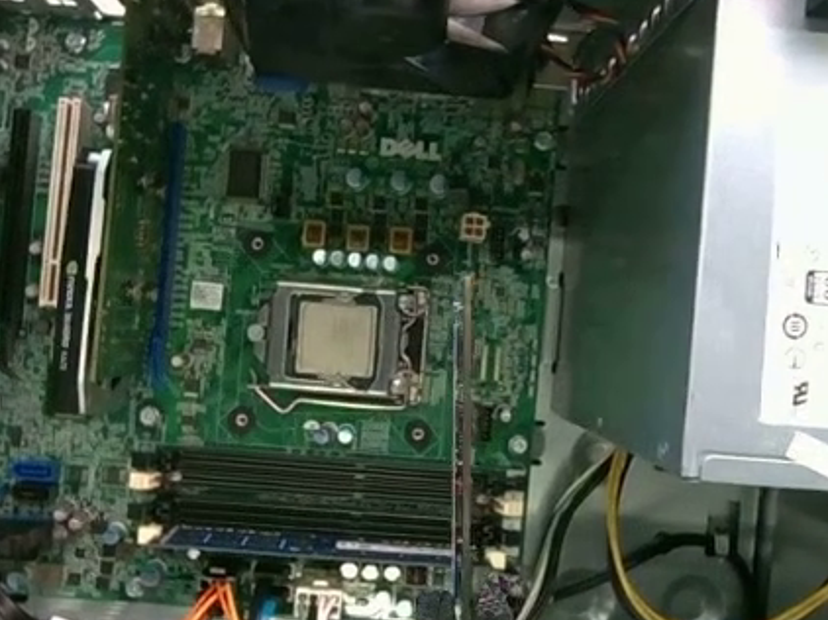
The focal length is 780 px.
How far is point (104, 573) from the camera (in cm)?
32.5
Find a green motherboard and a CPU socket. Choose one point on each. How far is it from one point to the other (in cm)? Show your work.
Green motherboard: at (291, 230), depth ≈ 33.2 cm
CPU socket: at (340, 338), depth ≈ 32.6 cm
Gap across the image ≈ 5.1 cm
Depth gap = 33.2 - 32.6 = 0.6 cm
Distance = √(gap across the image² + depth gap²) = √(5.1² + 0.6²) = 5.1 cm
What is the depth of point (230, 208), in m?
0.331
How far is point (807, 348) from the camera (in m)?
0.197
